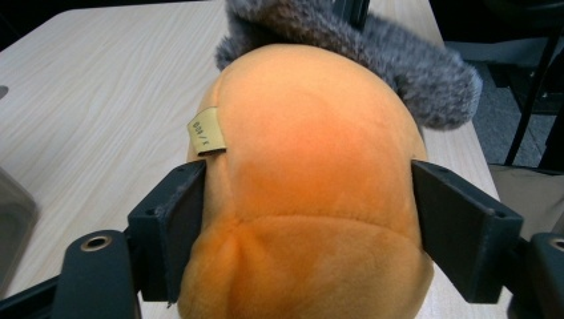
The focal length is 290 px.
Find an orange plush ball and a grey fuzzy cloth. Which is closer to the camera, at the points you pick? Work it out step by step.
Orange plush ball: pixel (307, 251), depth ~ 6.8 cm
Grey fuzzy cloth: pixel (435, 83), depth ~ 15.6 cm
Depths: 6.8 < 15.6
Closer: orange plush ball
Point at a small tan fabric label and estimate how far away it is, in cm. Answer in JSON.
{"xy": [204, 129], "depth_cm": 8.9}
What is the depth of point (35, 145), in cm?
27.1
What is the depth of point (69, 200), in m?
0.22
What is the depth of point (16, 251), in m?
0.20
